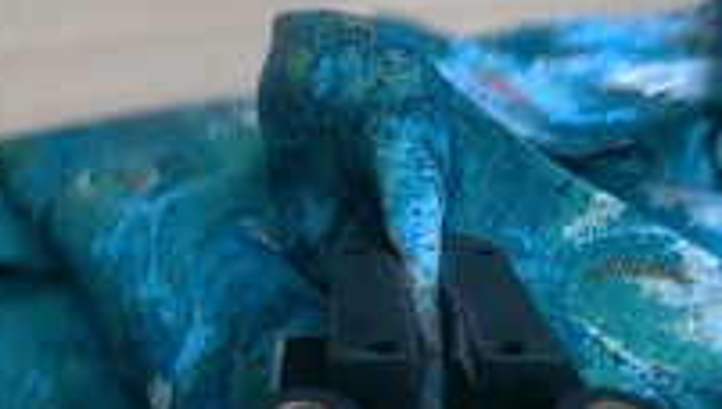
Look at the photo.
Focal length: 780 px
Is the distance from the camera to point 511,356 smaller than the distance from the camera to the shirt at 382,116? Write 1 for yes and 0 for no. 1
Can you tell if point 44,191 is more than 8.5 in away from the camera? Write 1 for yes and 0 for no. 0
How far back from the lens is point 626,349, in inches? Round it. 5 in
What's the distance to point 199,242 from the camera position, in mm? 127 mm
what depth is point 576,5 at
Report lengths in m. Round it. 0.28 m
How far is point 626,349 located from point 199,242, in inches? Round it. 3 in
